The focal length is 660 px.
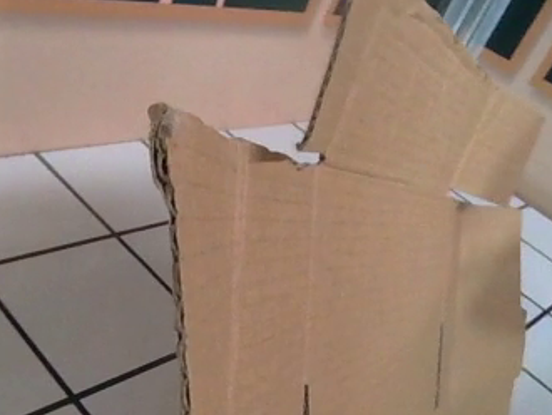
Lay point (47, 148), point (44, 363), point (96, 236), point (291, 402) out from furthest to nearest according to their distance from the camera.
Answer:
point (47, 148)
point (96, 236)
point (44, 363)
point (291, 402)

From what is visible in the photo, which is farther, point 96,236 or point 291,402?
point 96,236

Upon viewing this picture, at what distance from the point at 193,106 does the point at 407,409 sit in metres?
0.375

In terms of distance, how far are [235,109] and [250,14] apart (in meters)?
0.089

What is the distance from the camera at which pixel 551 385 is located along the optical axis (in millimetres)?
472

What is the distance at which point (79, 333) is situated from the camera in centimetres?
33.5

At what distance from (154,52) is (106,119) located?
0.060 m

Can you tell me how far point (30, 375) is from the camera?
29.8 centimetres

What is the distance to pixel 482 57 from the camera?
2.668 ft

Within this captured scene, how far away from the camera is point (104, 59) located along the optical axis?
1.513 ft

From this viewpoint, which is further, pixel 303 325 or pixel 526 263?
pixel 526 263

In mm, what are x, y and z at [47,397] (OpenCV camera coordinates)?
(-107, 88, 292)

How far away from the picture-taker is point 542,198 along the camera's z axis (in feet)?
2.564

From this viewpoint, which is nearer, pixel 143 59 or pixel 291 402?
pixel 291 402

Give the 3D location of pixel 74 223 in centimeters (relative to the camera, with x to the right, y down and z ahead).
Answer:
(-12.8, 1.0, 41.2)

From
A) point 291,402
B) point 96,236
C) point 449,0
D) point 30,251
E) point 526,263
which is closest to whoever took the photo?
point 291,402

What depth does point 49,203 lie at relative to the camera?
0.419 metres

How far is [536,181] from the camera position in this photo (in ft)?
2.591

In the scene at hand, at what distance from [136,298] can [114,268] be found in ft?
0.091

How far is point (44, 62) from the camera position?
16.75 inches

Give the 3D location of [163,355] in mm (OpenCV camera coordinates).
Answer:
(-61, 79, 347)

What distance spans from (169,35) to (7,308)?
251mm
